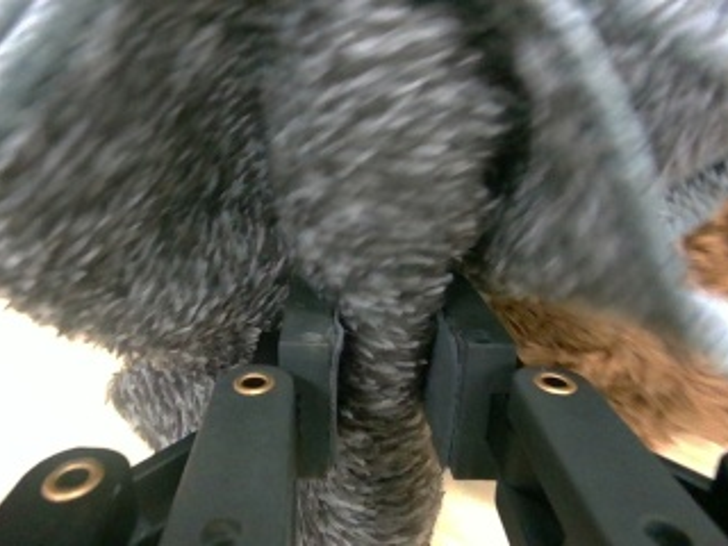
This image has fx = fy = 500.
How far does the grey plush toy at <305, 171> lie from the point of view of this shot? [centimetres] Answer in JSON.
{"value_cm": 7.8}
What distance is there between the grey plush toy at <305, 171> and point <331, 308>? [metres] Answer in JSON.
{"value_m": 0.024}
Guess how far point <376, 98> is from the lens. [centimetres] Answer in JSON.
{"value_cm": 7.2}
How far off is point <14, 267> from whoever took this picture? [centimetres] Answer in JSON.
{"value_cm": 6.8}
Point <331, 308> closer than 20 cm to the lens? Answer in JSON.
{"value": true}
